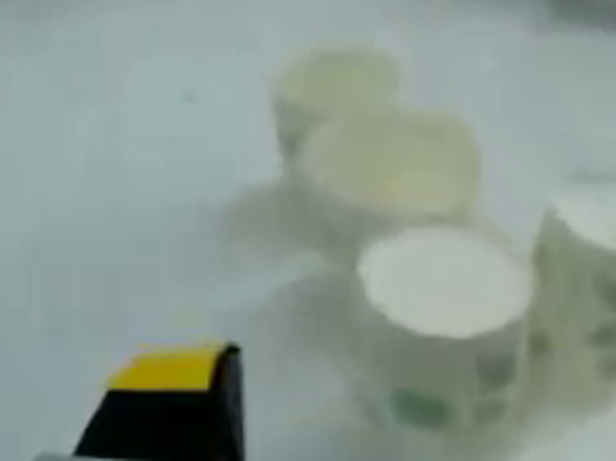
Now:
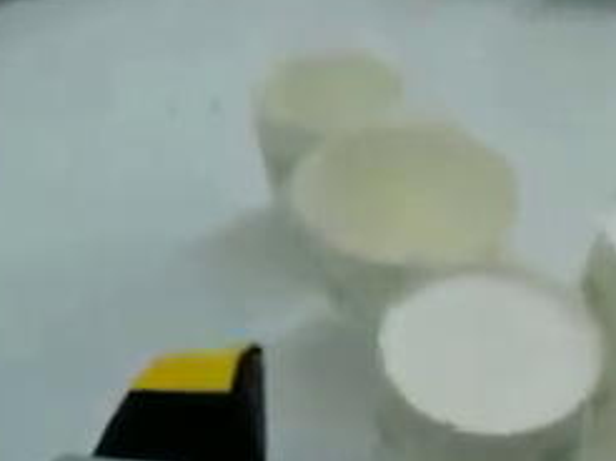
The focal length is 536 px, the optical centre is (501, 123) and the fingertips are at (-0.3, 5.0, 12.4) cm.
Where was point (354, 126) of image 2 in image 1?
[364, 108]
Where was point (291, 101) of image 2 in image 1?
[305, 87]
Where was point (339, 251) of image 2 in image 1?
[342, 206]
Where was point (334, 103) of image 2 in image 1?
[345, 88]
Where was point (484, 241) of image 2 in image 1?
[461, 207]
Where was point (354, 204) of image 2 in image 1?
[359, 169]
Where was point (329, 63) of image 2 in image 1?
[342, 57]
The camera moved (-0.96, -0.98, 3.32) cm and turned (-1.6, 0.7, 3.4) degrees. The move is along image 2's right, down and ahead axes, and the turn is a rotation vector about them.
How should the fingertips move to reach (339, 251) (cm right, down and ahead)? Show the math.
In image 1: (342, 206)
Lens distortion: small
With the camera's turn undone = (342, 206) rotated by (1.6, -0.7, -3.4) degrees = (340, 200)
Disparity in y = 200 - 251 = -51 px
Pixels from centre = 200 - 123 = 77 px
Depth = (focal length × move down - pixels from centre × move ahead) / disparity = (536 × (-0.98) - 77 × 3.32) / (-51) = (-525.28 - 255.64) / (-51) = -780.92 / (-51) = 15.3 cm
Right of the camera ≈ -4.9 cm
Down from the camera ≈ 3.9 cm
From the fingertips = (right, down, depth) - fingertips = (-4.9, 3.9, 15.3) - (-0.3, 5.0, 12.4) = (-4.6, -1.1, 2.9) cm
Between the fingers? no
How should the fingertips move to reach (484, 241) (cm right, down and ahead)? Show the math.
In image 1: (461, 207)
Lens distortion: small
With the camera's turn undone = (461, 207) rotated by (1.6, -0.7, -3.4) degrees = (459, 194)
Disparity in y = 194 - 241 = -47 px
Pixels from centre = 194 - 123 = 71 px
Depth = (focal length × move down - pixels from centre × move ahead) / disparity = (536 × (-0.98) - 71 × 3.32) / (-47) = (-525.28 - 235.72) / (-47) = -761 / (-47) = 16.2 cm
Right of the camera = (x - centre x) × depth / focal length = (484 - 501) × 16.2 / 536 = -0.5 cm
Down from the camera = (y - centre y) × depth / focal length = (241 - 123) × 16.2 / 536 = 3.6 cm
From the fingertips = (right, down, depth) - fingertips = (-0.5, 3.6, 16.2) - (-0.3, 5.0, 12.4) = (-0.2, -1.4, 3.8) cm
Between the fingers? no
